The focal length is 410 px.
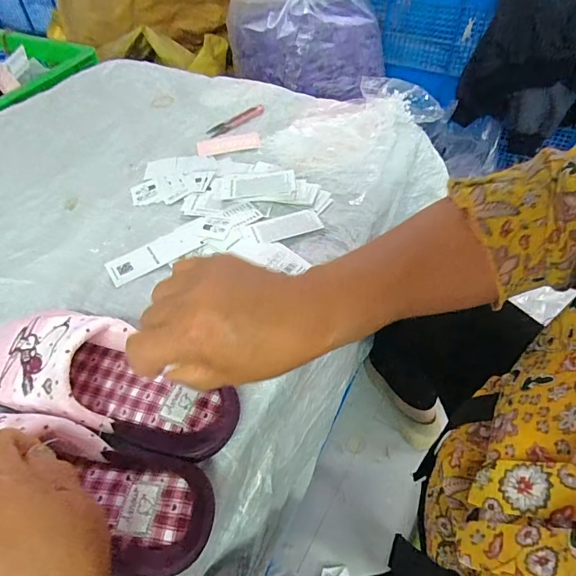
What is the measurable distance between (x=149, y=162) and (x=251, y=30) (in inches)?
24.51

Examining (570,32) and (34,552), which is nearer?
(34,552)

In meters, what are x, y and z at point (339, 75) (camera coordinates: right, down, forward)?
(0.131, -0.539, 1.047)

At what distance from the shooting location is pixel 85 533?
0.218 meters

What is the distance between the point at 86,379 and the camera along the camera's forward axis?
0.356 metres

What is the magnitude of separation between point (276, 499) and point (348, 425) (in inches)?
13.51

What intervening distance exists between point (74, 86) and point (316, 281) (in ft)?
2.213

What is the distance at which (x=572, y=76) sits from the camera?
3.304ft

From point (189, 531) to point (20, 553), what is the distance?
0.353 feet

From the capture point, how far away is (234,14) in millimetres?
1068

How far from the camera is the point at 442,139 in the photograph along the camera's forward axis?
4.057 ft

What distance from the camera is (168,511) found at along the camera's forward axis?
0.924ft

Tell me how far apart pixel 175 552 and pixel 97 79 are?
75.9 cm

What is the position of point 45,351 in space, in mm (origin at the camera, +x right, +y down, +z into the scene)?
(-193, 50, 329)

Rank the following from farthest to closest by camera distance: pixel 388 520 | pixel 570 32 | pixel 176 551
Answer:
1. pixel 570 32
2. pixel 388 520
3. pixel 176 551

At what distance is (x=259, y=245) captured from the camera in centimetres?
47.7

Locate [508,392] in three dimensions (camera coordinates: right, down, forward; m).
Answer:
(0.147, 0.070, 0.275)

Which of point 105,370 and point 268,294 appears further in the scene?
point 105,370

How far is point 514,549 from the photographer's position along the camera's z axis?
0.216 m

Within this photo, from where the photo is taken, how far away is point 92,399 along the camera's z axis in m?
0.344

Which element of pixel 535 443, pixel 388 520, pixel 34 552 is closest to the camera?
pixel 34 552

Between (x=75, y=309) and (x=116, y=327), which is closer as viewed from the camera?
(x=116, y=327)

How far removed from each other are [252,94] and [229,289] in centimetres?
55.7
